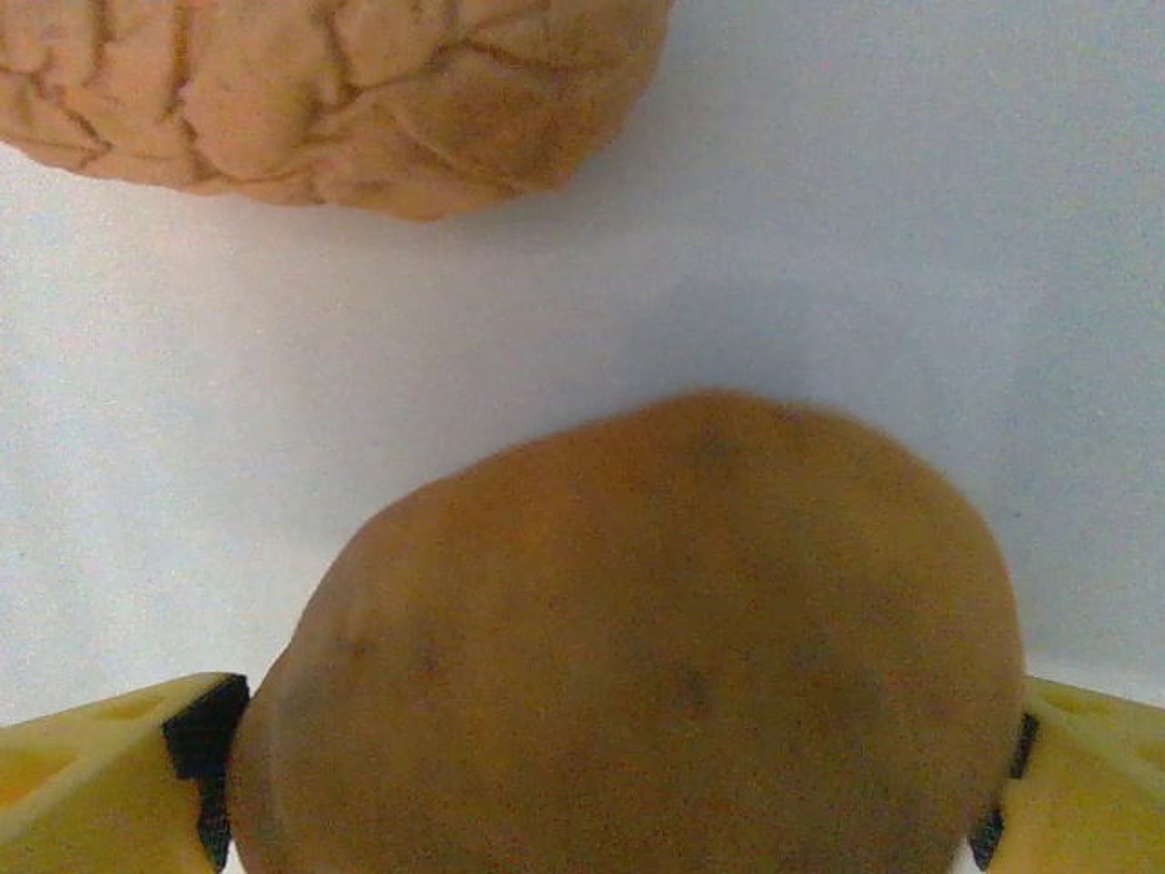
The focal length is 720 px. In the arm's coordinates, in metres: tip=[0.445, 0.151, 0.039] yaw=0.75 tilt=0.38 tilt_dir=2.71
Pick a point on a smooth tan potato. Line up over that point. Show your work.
Smooth tan potato: at (636, 599)
Where the gripper would land: (595, 709)
Gap right in the picture: about 0.006 m
Gap up in the picture: about 0.019 m
Picture right, in the arm's axes = (cos(yaw), sin(yaw)) = (cos(0.75), sin(0.75)) = (0.732, 0.682)
Picture up, in the arm's axes = (-sin(yaw), cos(yaw)) = (-0.682, 0.732)
Move = gap right * picture right + gap up * picture up = 0.006 * (0.732, 0.682) + 0.019 * (-0.682, 0.732) = (-0.009, 0.018) m
New position = tip + move = (0.445, 0.151) + (-0.009, 0.018) = (0.436, 0.169) m
Distance to move = sqrt((-0.009)^2 + 0.018^2) = 0.02012 m
Lined up before the move (within 0.02 m)? 0.02012 >= 0.02, so no
